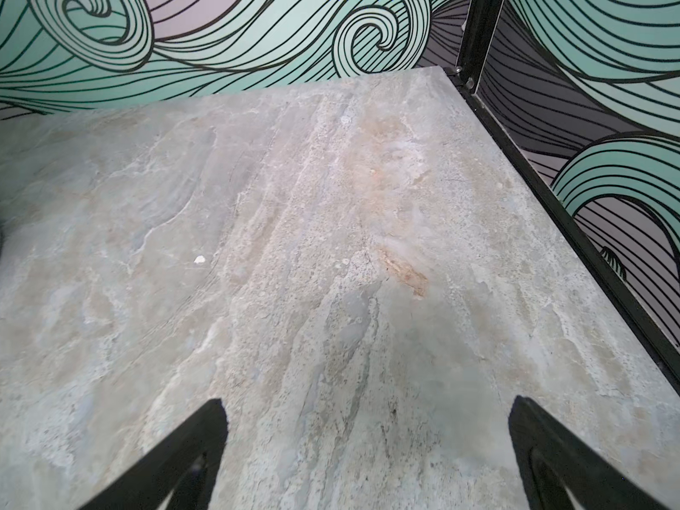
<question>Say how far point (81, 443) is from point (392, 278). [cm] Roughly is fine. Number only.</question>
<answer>22</answer>
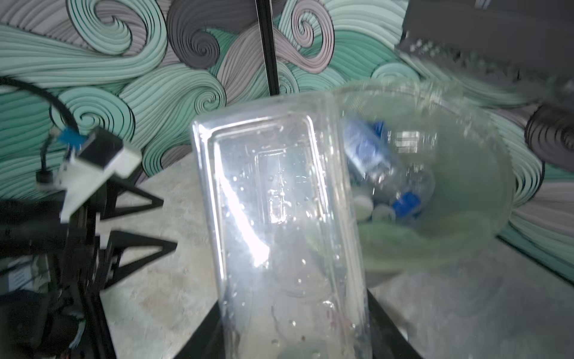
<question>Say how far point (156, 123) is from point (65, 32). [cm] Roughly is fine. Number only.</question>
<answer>23</answer>
